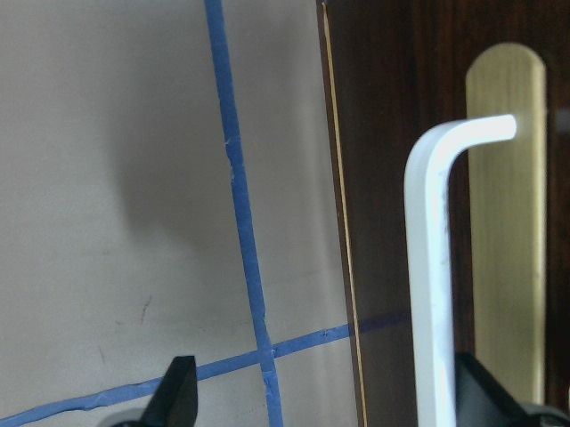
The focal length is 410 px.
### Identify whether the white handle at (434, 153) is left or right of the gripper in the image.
right

